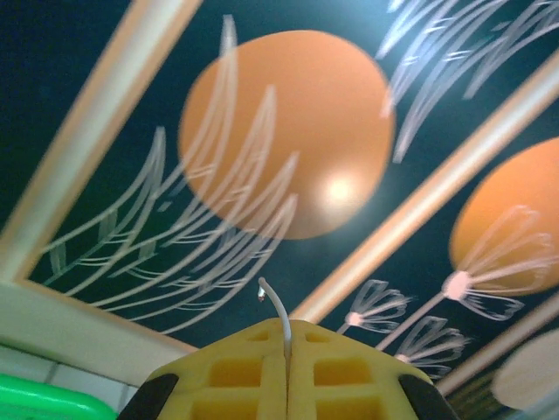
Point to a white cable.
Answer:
(279,308)

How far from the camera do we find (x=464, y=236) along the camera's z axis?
46.4cm

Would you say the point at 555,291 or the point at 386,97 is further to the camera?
the point at 555,291

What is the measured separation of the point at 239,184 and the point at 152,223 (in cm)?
10.8

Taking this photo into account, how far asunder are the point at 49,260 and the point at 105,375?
201 millimetres

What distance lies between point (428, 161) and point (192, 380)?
397 mm

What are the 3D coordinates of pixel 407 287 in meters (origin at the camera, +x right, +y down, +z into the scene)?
(0.186, 0.108, 0.494)

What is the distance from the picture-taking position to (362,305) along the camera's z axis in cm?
49.9

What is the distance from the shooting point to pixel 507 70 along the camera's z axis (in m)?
0.361

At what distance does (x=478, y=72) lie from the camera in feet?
1.170

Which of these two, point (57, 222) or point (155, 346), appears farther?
point (155, 346)

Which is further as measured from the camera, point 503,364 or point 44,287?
point 503,364

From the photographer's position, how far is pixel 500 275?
0.511 m

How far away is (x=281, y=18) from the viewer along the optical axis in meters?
0.307

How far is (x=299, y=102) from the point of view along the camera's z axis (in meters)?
0.345

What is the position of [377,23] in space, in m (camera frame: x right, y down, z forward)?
(0.093, -0.176, 0.320)

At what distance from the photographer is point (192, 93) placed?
0.326m

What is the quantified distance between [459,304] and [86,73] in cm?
56.9
